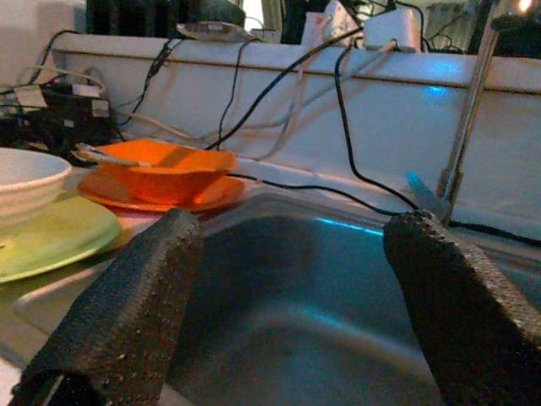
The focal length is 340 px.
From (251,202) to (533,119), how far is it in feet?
1.245

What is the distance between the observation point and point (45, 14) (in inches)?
30.40

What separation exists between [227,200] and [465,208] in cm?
33.6

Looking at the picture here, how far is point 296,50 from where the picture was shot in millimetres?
525

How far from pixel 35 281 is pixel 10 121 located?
1.370ft

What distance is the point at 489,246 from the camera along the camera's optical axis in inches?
17.13

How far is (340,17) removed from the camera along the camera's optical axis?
0.515m

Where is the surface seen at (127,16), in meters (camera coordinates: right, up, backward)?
(-0.317, 0.408, -0.751)

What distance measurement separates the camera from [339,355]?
1.498ft

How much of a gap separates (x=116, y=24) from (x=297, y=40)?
1.424 feet

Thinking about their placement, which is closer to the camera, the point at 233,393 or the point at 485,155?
the point at 233,393

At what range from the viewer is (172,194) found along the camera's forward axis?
41.3 cm

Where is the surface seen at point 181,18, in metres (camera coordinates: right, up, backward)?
(-0.182, 0.375, -0.697)

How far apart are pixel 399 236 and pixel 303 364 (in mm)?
403

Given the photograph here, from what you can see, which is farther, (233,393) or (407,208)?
(407,208)

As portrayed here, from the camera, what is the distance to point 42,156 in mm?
334

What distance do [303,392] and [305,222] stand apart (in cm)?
21.3

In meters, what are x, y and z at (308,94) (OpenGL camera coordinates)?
(0.061, 0.168, -0.540)

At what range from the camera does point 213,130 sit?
0.630 meters

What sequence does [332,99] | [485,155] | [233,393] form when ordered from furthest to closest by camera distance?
1. [332,99]
2. [485,155]
3. [233,393]

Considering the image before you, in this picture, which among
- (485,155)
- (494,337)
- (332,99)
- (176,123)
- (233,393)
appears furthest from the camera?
(176,123)

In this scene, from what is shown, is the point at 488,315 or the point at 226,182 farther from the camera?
the point at 226,182

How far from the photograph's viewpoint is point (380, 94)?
490 millimetres
